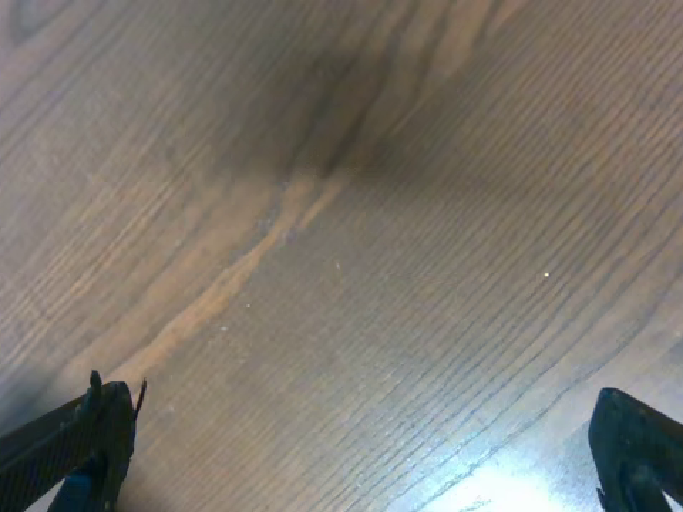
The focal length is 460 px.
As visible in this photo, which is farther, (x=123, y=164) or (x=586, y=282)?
(x=123, y=164)

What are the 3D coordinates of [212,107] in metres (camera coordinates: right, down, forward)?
(-0.082, -0.095, 0.298)

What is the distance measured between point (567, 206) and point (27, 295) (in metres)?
0.35

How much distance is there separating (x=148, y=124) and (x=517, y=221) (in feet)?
0.79

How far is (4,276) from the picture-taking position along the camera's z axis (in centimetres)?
33.3

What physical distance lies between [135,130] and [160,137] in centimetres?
2.0

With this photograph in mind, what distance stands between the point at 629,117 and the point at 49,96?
373 millimetres

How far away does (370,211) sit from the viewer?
0.27 metres

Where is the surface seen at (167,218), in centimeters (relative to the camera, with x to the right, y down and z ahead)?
(-11.1, -2.4, 30.1)

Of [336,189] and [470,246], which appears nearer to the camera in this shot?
[470,246]

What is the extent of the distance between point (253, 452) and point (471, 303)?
6.13 inches

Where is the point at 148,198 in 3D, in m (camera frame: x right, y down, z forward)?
(-0.125, -0.038, 0.306)

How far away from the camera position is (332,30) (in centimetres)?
27.9

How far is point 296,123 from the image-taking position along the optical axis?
28.2 centimetres

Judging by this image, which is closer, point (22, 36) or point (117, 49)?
point (117, 49)

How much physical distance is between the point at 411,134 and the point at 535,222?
3.33 inches

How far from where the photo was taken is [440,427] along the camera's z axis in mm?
249

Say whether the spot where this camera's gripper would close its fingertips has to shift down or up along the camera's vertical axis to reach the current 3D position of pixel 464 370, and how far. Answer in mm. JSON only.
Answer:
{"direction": "down", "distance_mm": 28}

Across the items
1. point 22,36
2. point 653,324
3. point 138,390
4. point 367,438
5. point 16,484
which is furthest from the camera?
point 22,36

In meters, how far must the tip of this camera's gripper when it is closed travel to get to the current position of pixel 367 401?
0.17

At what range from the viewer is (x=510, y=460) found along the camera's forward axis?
0.783 ft

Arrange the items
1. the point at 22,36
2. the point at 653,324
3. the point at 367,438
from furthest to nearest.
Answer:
1. the point at 22,36
2. the point at 367,438
3. the point at 653,324

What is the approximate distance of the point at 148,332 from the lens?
0.985 ft

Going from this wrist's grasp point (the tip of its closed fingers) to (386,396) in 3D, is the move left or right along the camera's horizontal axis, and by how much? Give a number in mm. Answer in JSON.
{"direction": "right", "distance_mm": 22}

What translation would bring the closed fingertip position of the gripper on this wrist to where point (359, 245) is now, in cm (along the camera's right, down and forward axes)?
(0.7, -4.1, 17.2)

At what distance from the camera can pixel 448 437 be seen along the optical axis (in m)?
0.25

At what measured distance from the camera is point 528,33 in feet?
0.82
